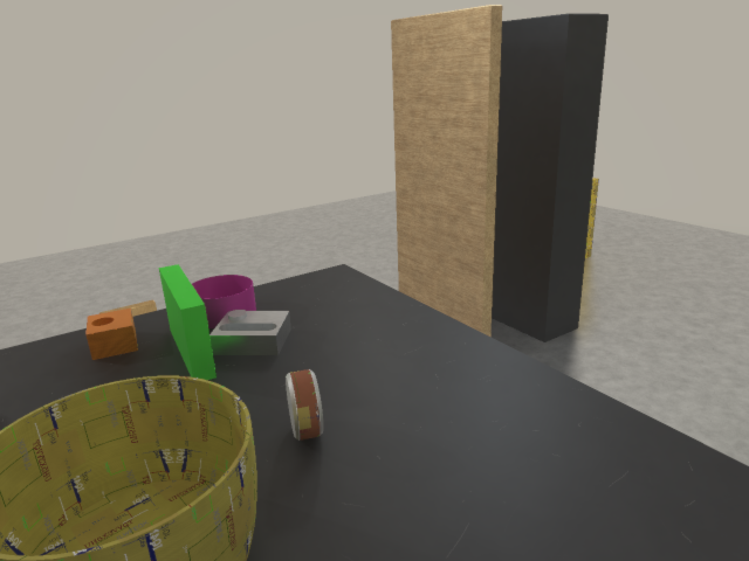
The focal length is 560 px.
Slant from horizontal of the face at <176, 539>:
89 degrees
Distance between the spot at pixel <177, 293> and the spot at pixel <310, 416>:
333 mm
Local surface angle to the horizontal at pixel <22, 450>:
89 degrees
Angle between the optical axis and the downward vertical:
69 degrees
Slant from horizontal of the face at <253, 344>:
90 degrees
